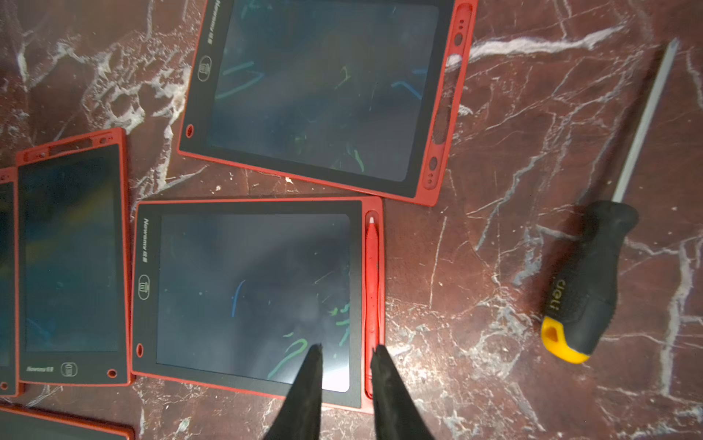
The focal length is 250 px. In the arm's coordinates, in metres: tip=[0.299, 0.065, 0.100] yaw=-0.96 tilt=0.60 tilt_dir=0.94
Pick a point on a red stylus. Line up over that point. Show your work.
Red stylus: pixel (371, 282)
Where the gripper would land: (371, 304)
Gap right in the picture ≈ 0.000 m
Gap up in the picture ≈ 0.015 m
Picture right, in the arm's axes = (cos(yaw), sin(yaw)) = (cos(-0.96), sin(-0.96)) = (0.574, -0.819)
Picture up, in the arm's axes = (-sin(yaw), cos(yaw)) = (0.819, 0.574)
Move = gap right × picture right + gap up × picture up = 0.000 × (0.574, -0.819) + 0.015 × (0.819, 0.574) = (0.012, 0.009) m
Target = tip + move = (0.299, 0.065) + (0.012, 0.009) = (0.311, 0.074) m
Length of the move = √(0.012² + 0.009²) = 0.015 m
Lined up to begin with (within 0.02 m)? 0.015 < 0.02, so yes
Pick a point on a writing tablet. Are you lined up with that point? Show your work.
Writing tablet: pixel (250, 297)
Where the gripper would land: (371, 304)
Gap right in the picture ≈ -0.097 m
Gap up in the picture ≈ -0.001 m
Picture right, in the arm's axes = (cos(yaw), sin(yaw)) = (cos(-0.96), sin(-0.96)) = (0.574, -0.819)
Picture up, in the arm's axes = (-sin(yaw), cos(yaw)) = (0.819, 0.574)
Move = gap right × picture right + gap up × picture up = -0.097 × (0.574, -0.819) + (-0.001) × (0.819, 0.574) = (-0.056, 0.079) m
Target = tip + move = (0.299, 0.065) + (-0.056, 0.079) = (0.243, 0.144) m
Length of the move = √((-0.056)² + 0.079²) = 0.097 m
Lined up (within 0.02 m)? 0.097 ≥ 0.02, so no
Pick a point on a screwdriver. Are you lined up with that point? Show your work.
Screwdriver: pixel (585, 282)
Where the gripper would land: (371, 304)
Gap right in the picture ≈ 0.120 m
Gap up in the picture ≈ 0.023 m
Picture right, in the arm's axes = (cos(yaw), sin(yaw)) = (cos(-0.96), sin(-0.96)) = (0.574, -0.819)
Picture up, in the arm's axes = (-sin(yaw), cos(yaw)) = (0.819, 0.574)
Move = gap right × picture right + gap up × picture up = 0.120 × (0.574, -0.819) + 0.023 × (0.819, 0.574) = (0.088, -0.085) m
Target = tip + move = (0.299, 0.065) + (0.088, -0.085) = (0.387, -0.020) m
Length of the move = √(0.088² + (-0.085)²) = 0.122 m
Lined up (within 0.02 m)? 0.122 ≥ 0.02, so no
